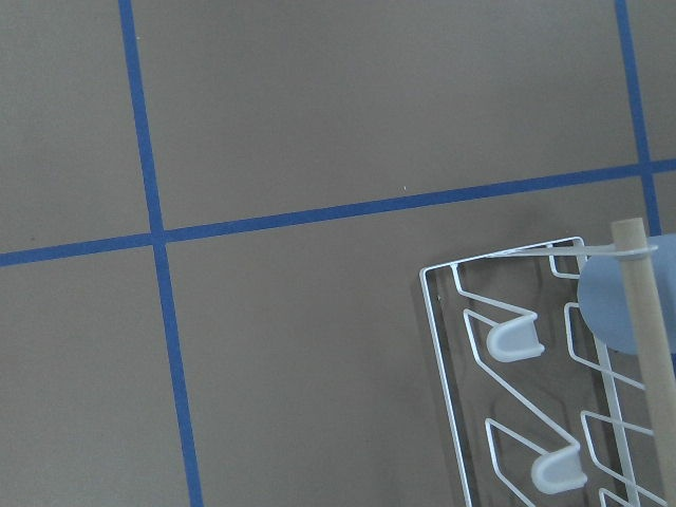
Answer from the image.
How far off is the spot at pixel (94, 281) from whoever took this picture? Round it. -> The camera is 15 inches from the spot at pixel (94, 281).
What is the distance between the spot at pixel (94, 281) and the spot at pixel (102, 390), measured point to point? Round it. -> Straight line: 3 inches.
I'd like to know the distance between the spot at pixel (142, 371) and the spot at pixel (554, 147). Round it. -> Around 15 inches, point to point.
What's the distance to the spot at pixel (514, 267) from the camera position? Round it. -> Maybe 16 inches.
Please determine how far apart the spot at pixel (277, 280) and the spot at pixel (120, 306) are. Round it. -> Around 5 inches, point to point.
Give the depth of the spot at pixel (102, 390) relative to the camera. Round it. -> 15 inches.
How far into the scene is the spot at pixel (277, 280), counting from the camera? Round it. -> Roughly 15 inches.
